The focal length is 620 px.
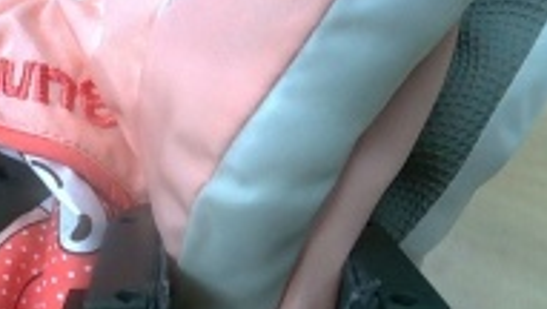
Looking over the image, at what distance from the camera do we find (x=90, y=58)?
91mm

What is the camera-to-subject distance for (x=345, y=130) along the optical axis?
74 mm

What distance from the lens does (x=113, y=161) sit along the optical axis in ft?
0.30

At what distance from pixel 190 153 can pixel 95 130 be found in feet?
0.07

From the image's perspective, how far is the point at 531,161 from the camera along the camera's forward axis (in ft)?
0.85

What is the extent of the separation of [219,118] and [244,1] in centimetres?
1.3

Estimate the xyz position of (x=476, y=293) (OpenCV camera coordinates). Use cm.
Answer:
(7.1, 5.0, 22.9)

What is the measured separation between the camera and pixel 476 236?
9.56 inches

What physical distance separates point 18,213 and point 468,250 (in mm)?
185

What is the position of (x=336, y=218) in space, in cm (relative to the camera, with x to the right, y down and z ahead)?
(0.8, 0.9, 8.3)

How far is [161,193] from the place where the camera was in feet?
0.27

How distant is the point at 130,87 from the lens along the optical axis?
0.287 ft

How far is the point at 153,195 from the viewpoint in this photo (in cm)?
8.6

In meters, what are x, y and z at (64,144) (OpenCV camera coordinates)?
(-0.032, -0.002, 0.091)

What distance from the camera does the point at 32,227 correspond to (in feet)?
0.30

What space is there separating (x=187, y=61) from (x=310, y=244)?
28mm
